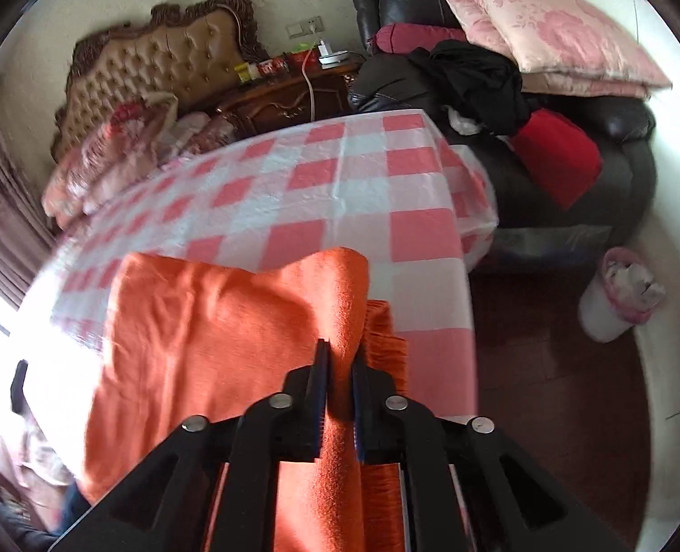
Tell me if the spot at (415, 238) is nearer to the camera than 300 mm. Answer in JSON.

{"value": true}

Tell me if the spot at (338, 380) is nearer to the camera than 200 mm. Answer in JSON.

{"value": true}

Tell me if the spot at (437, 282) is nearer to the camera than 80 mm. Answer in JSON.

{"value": false}

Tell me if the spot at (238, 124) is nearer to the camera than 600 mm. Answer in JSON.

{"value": false}

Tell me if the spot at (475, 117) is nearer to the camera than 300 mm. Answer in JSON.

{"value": false}

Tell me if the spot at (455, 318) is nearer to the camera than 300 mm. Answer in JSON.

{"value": true}

